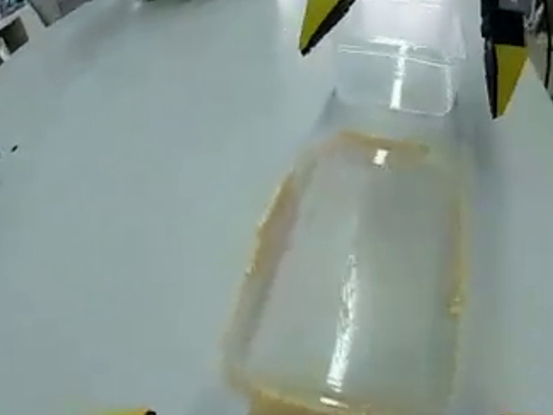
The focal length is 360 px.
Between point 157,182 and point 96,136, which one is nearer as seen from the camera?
point 157,182

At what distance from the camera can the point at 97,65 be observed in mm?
472

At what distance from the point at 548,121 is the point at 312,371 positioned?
0.318 m

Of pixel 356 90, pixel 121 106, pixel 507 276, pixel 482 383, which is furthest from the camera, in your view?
pixel 121 106

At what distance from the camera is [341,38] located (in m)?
0.403

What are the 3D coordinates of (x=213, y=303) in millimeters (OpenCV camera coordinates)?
(-35, 52, 191)

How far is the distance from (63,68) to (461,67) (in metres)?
0.601

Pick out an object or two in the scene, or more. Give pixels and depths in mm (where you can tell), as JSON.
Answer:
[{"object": "clear plastic food container", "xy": [349, 289]}, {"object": "white table", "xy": [46, 255], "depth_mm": 234}]

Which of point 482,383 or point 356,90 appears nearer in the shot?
point 482,383

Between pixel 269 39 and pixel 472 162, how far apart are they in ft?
0.967

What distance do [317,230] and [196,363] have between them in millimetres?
103

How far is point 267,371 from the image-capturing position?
0.531ft

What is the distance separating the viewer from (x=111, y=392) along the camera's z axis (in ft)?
0.534

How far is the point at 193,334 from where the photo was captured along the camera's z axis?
180 mm

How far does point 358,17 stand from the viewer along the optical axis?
0.455 meters

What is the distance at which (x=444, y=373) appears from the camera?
147 millimetres

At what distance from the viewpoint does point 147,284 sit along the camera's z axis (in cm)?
20.4

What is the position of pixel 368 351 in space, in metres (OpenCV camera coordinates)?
(0.044, 0.070, 0.161)
